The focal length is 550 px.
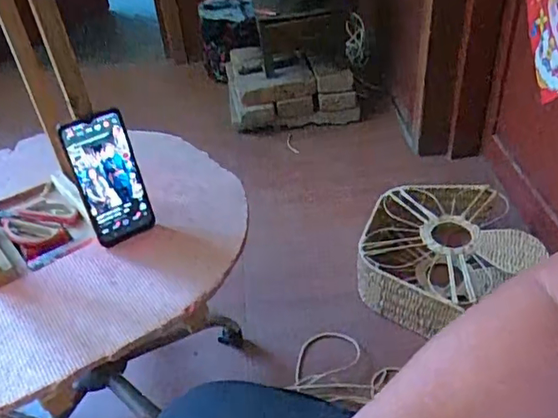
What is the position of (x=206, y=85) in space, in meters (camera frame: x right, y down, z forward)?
(-0.218, -0.372, 1.662)

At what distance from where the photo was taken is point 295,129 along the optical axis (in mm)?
1610

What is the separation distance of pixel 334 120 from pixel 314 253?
57.2cm

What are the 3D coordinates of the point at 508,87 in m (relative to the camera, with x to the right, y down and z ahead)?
(0.639, -0.340, 1.540)

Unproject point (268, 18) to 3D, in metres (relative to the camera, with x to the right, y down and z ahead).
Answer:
(-0.023, -0.433, 1.258)

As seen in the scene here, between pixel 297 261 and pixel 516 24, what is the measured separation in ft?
2.532

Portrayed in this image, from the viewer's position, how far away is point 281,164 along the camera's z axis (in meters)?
1.520

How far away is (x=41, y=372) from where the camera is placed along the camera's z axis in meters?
0.539

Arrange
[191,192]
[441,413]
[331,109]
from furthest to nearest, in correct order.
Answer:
1. [331,109]
2. [191,192]
3. [441,413]

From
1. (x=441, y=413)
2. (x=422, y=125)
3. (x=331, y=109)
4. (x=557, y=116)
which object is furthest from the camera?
(x=331, y=109)

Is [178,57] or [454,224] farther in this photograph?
[178,57]

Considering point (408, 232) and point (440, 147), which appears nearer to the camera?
point (408, 232)

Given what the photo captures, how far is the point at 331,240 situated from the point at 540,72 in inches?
22.34

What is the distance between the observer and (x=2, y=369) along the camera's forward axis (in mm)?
548

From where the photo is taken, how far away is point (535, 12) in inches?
44.25

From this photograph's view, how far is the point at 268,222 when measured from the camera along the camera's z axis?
127.2cm

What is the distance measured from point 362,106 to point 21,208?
1.201 m

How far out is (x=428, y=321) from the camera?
1.002 metres

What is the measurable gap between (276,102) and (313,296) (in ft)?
1.957

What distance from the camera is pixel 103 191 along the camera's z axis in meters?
0.654

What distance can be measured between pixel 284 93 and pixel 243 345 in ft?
2.530

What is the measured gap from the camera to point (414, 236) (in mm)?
1100

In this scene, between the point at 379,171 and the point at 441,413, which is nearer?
the point at 441,413
